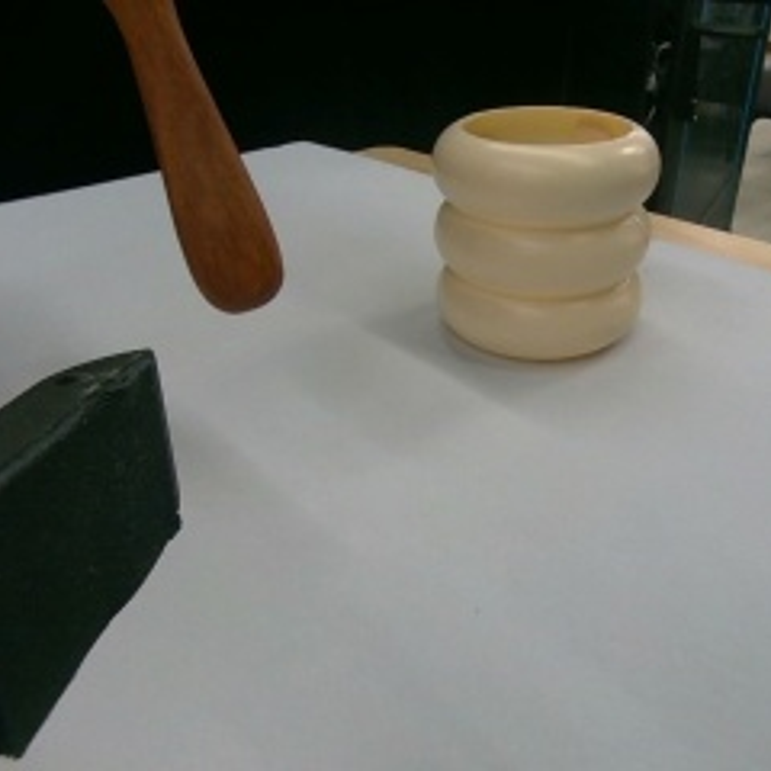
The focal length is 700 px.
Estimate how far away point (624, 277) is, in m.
0.324
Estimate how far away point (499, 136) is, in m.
0.346
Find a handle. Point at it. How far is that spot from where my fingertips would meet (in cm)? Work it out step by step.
Where the fingertips would meet: at (522, 438), depth ≈ 11.2 cm
Handle: at (226, 232), depth ≈ 22.1 cm
Forward = object depth − fingertip depth = 22.1 − 11.2 = 10.9 cm
Right of the fingertips ≈ -8.5 cm
Down from the fingertips ≈ -5.7 cm
Straight-line distance = √(forward² + right² + down²) = √(10.9² + (-8.5)² + (-5.7)²) = 15.0 cm
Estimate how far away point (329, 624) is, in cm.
20.6
